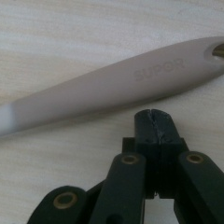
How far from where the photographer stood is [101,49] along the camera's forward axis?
0.404 ft

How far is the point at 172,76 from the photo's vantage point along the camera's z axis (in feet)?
0.338

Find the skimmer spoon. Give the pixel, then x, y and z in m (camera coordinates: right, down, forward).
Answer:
(121, 91), at (0.005, -0.011, 0.108)

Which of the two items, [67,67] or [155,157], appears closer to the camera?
[155,157]

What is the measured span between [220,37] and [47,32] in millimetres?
101

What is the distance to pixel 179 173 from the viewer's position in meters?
0.067

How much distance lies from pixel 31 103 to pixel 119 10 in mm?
74

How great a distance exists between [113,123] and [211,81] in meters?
0.063

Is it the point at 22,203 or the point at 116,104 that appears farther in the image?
the point at 22,203

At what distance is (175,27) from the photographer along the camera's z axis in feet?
0.374

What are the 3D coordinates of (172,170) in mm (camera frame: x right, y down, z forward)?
(22, 22, 74)

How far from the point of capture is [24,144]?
137mm

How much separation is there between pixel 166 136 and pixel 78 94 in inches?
2.20

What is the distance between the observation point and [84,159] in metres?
0.131

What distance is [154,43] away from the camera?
117 millimetres

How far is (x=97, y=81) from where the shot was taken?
0.110m

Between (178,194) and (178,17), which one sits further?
(178,17)

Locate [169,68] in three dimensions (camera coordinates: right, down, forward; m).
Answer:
(0.030, -0.023, 0.103)
